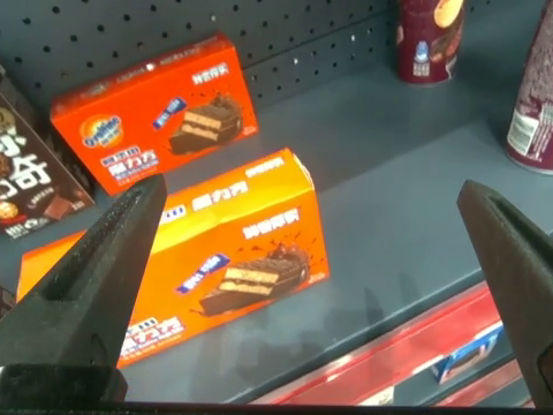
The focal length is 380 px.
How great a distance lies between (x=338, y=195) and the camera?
1.122 feet

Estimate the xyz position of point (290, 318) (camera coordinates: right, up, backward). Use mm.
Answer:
(11, -81, -275)

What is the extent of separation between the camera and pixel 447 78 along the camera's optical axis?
41.7 cm

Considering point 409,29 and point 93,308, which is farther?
point 409,29

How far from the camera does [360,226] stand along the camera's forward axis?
0.316 meters

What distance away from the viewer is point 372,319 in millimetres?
263

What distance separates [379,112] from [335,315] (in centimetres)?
23.6

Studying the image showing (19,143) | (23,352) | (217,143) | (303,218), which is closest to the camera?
(23,352)

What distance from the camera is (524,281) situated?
0.296 feet

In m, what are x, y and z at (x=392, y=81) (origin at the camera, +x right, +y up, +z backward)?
(0.135, 0.147, -0.436)

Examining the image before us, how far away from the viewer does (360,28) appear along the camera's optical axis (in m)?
0.428

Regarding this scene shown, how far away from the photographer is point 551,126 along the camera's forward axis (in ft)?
0.929

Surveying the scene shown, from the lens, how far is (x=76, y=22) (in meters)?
0.323

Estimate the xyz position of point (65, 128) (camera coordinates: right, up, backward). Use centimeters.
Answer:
(-18.5, 6.9, -33.4)

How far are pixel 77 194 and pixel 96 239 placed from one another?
0.324m

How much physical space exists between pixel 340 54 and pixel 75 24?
27.3cm

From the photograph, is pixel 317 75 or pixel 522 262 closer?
pixel 522 262

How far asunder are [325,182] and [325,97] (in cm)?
13.5

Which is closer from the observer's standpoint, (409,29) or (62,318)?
(62,318)

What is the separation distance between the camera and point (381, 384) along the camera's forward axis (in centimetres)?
26.4

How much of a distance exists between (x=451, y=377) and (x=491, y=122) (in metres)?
0.415

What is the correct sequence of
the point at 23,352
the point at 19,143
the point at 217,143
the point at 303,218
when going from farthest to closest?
the point at 217,143, the point at 19,143, the point at 303,218, the point at 23,352

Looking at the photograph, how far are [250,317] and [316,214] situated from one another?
0.101m
